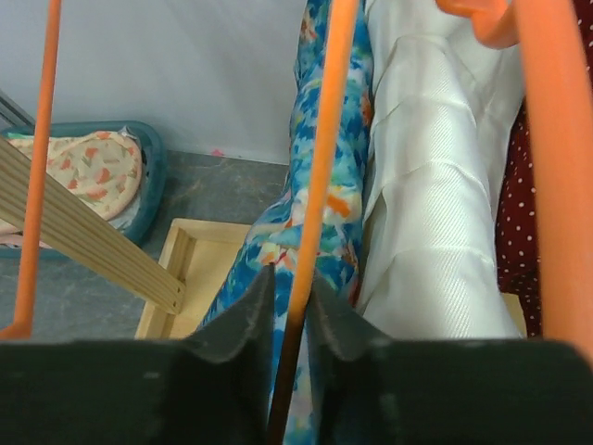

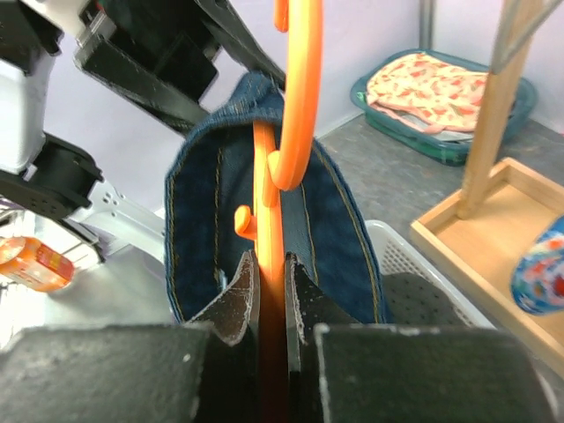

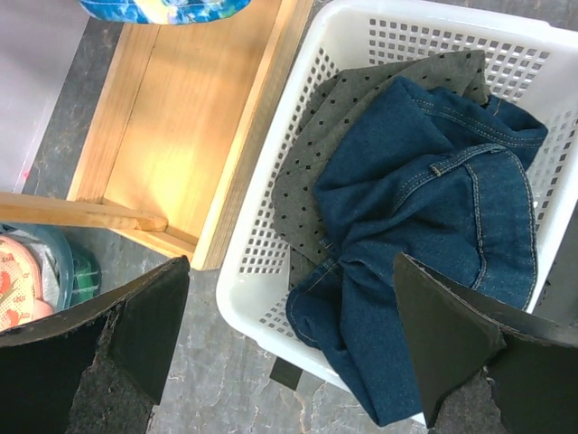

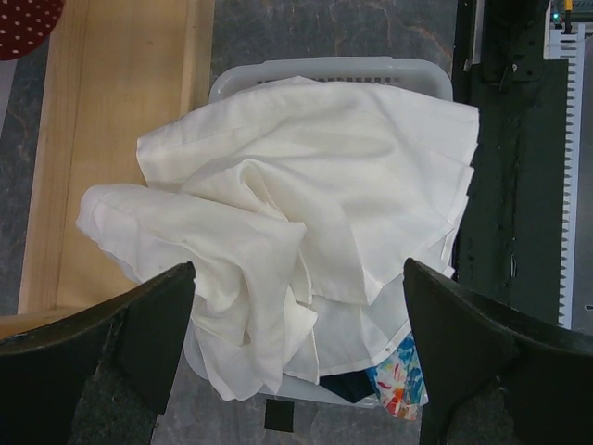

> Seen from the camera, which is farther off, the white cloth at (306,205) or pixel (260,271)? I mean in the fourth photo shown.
the white cloth at (306,205)
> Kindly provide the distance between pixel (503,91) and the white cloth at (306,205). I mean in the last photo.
roughly 13.4 inches
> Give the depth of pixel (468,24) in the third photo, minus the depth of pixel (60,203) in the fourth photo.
-9.2 inches
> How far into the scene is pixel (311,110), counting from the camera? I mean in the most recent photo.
roughly 13.1 inches
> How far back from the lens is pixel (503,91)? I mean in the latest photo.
roughly 18.0 inches
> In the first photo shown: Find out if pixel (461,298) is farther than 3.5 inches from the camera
yep
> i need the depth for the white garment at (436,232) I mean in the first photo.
roughly 5.7 inches
